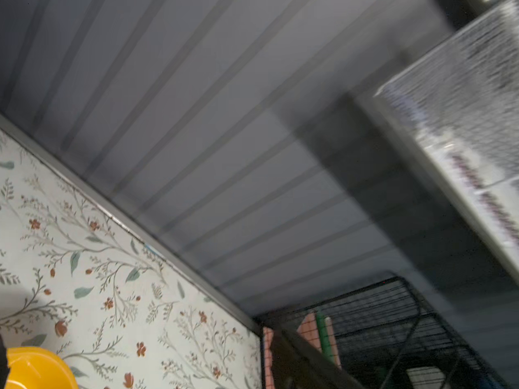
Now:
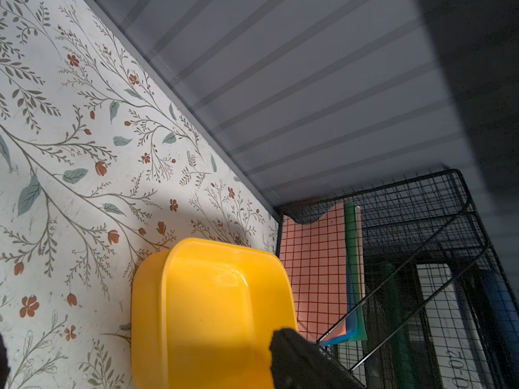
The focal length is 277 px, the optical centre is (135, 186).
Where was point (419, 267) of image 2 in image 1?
[410, 373]
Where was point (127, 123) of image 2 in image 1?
[88, 271]
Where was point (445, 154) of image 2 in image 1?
[387, 262]
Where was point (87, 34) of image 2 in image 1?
[49, 195]
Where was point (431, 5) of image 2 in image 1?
[325, 155]
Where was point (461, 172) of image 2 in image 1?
[405, 278]
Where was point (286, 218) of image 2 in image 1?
[266, 331]
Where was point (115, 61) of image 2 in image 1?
[76, 213]
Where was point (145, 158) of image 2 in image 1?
[108, 304]
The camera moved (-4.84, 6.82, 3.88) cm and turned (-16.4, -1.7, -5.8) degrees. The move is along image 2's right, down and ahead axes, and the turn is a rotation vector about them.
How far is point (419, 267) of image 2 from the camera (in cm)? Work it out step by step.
Same point in image 1: (410, 373)
Lens distortion: small, but non-square pixels can throw off triangulation
Depth by eye ≈ 51.3 cm
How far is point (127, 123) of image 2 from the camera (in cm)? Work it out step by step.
Same point in image 1: (88, 271)
Lens distortion: small, but non-square pixels can throw off triangulation
Depth by eye ≈ 36.1 cm
